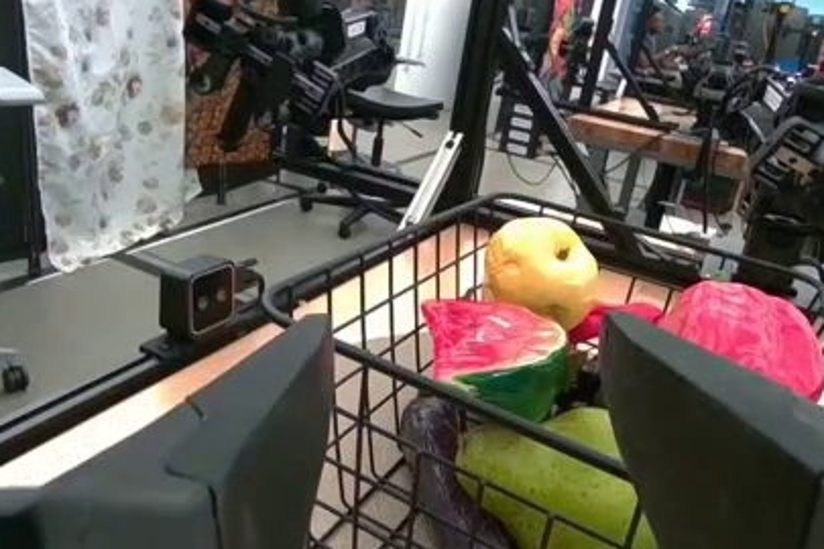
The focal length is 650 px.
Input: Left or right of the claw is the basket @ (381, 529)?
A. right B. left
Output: B
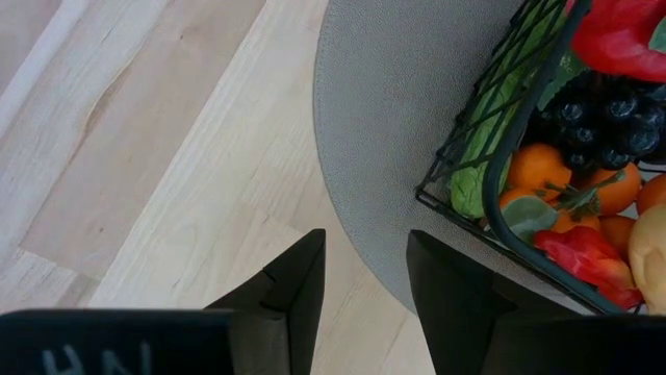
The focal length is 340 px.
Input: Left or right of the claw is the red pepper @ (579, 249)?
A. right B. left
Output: A
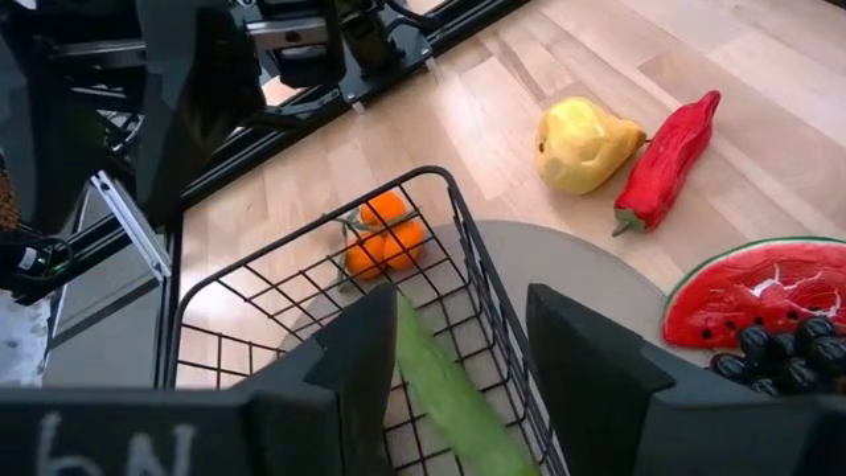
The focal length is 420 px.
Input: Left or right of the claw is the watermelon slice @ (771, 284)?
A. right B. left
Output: A
